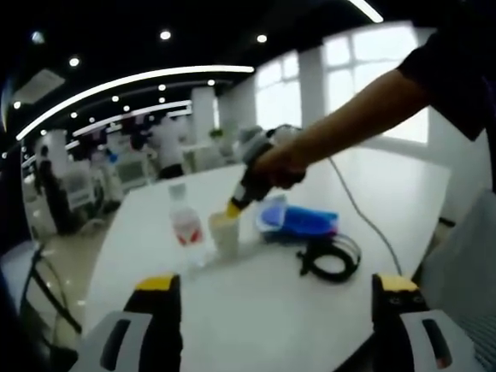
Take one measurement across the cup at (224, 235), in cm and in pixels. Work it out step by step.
True size ≈ 5.3 cm
Opposite edges: (211, 235), (238, 235)
Apparent size = 238 - 211 = 27 px
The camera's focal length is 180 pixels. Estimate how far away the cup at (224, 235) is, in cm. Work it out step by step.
Depth = focal length · true size / apparent size = 180 · 5.3 / 27 = 35.3 cm
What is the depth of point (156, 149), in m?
2.203
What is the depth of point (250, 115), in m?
4.815
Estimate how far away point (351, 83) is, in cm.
222.2
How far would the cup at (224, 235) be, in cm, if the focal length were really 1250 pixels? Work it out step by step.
Depth = focal length · true size / apparent size = 1250 · 5.3 / 27 = 245.4 cm
